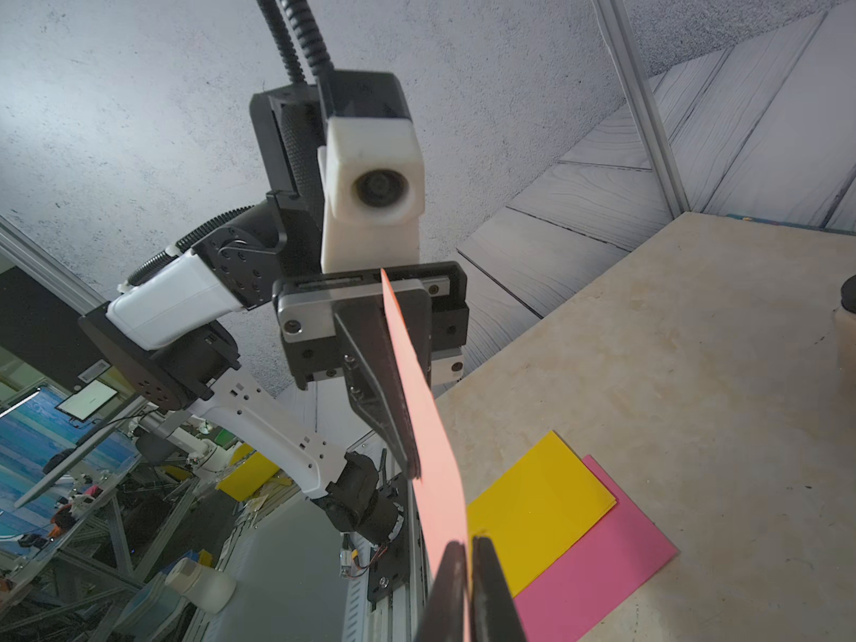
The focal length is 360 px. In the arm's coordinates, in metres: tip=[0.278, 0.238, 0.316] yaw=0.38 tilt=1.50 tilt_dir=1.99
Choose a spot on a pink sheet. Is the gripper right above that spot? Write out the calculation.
Pink sheet: pixel (624, 549)
Spot straight below the gripper: (472, 547)
Offset right in the image ≈ -0.012 m, after correcting for the viewing angle (in raw pixels, the point is right of the landing spot)
Offset up in the image ≈ 0.154 m
Image right, in the arm's axes = (cos(yaw), sin(yaw)) = (cos(0.38), sin(0.38)) = (0.929, 0.371)
Image up, in the arm's axes = (-sin(yaw), cos(yaw)) = (-0.371, 0.929)
Move = offset right × image right + offset up × image up = -0.012 × (0.929, 0.371) + 0.154 × (-0.371, 0.929) = (-0.068, 0.139) m
Target = tip + move = (0.278, 0.238) + (-0.068, 0.139) = (0.210, 0.377) m
Distance to move = √((-0.068)² + 0.139²) = 0.155 m
Lined up (within 0.02 m)? 0.155 ≥ 0.02, so no
